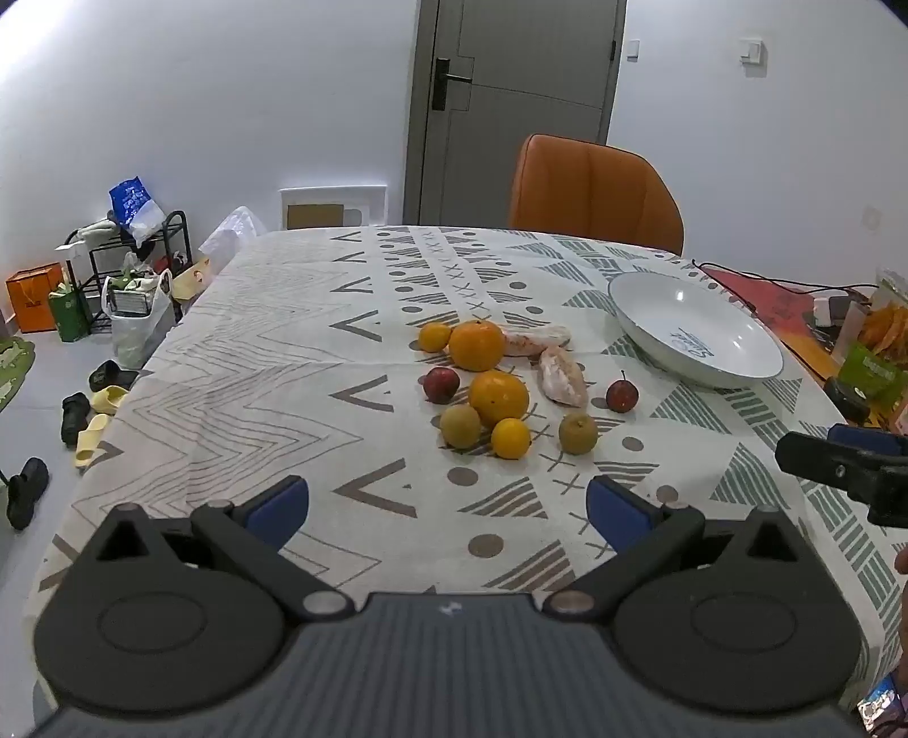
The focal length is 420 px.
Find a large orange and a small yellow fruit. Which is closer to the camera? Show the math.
Large orange: pixel (477, 342), depth: about 31.5 cm
Small yellow fruit: pixel (512, 434), depth: about 25.0 cm
Compare the depths: 25.0 < 31.5
Closer: small yellow fruit
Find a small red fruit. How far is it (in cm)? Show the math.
Position in the image: (440, 385)
Edges: (427, 398), (455, 371)
Span in the image = sqrt((455 - 427)^2 + (398 - 371)^2) = 39 px
Physical span: about 2.6 cm
Distance from the camera = focal length * physical span / span in the image = 420 * 2.6 / 39 = 28.0 cm
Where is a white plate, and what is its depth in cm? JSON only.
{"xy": [688, 326], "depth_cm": 42.7}
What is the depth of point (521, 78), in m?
1.43
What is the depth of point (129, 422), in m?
0.24
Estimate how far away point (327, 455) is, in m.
0.24
